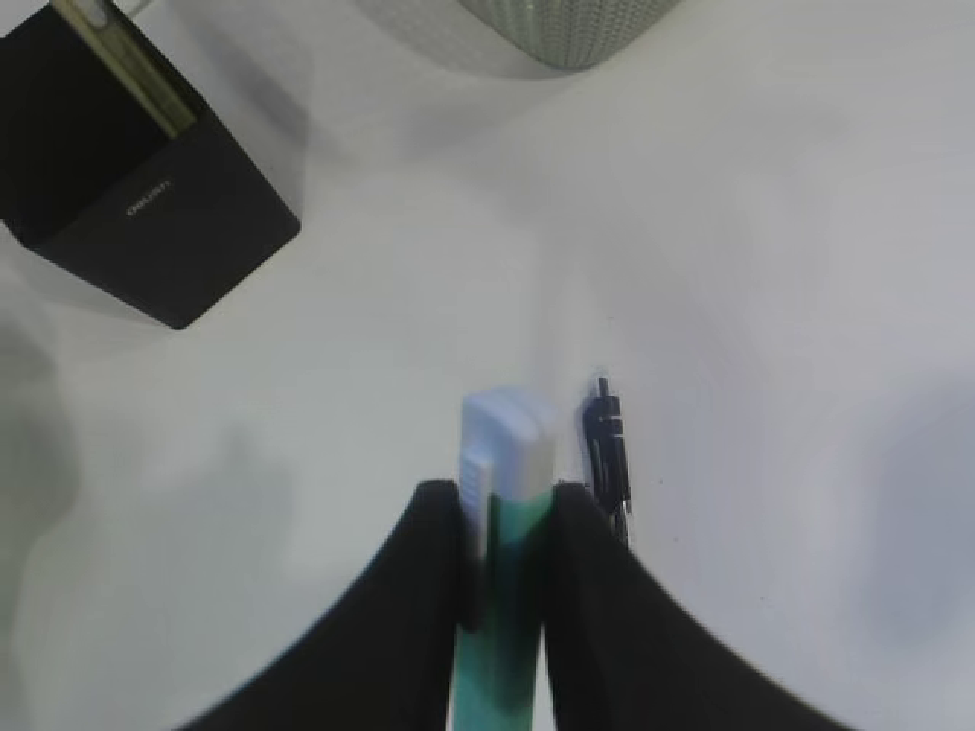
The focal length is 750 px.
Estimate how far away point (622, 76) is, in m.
0.354
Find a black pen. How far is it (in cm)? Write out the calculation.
Position in the image: (600, 418)
Edge pixels: (591, 464), (627, 460)
Apparent size = √((627 − 591)² + (464 − 460)²) = 36 px
Physical size ≈ 1.5 cm
Distance from the camera = focal length × physical size / apparent size = 750 × 1.5 / 36 = 31.2 cm
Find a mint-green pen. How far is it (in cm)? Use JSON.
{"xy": [509, 425], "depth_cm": 9.9}
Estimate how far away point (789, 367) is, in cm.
31.5
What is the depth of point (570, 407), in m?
0.318
